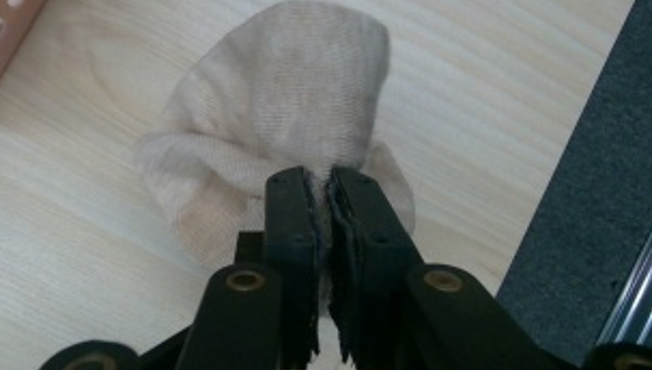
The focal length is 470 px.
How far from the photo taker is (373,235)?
0.265 ft

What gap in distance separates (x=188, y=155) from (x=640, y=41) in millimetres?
1085

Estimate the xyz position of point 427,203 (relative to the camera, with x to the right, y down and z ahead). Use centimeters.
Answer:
(4.5, 0.8, 21.7)

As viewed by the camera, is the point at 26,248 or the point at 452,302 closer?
the point at 452,302

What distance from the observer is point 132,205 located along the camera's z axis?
0.635ft

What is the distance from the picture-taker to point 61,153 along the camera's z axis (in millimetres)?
189

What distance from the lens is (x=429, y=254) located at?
0.712ft

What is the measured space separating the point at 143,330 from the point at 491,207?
0.539 feet

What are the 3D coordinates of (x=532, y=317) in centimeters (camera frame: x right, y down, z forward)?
(38.4, 24.8, 92.2)

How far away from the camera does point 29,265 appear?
0.18m

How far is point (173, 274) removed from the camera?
7.73 inches

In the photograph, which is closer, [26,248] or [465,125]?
[26,248]

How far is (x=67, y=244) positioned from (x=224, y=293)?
0.15 meters

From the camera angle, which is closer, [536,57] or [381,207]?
[381,207]

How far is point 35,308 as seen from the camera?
0.609 ft

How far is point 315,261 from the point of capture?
80mm

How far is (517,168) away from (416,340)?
176 millimetres
